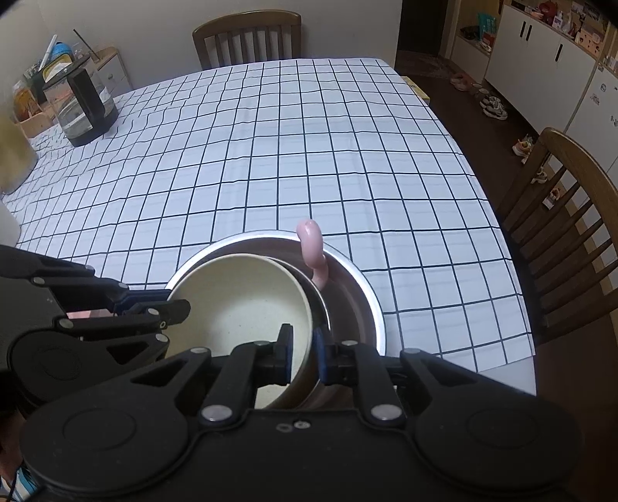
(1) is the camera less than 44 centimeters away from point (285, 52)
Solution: nope
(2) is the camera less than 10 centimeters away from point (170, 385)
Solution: yep
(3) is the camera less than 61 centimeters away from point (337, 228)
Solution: yep
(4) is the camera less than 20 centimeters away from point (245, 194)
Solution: nope
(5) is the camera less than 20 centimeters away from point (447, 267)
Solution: nope
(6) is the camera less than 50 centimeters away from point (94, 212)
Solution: yep
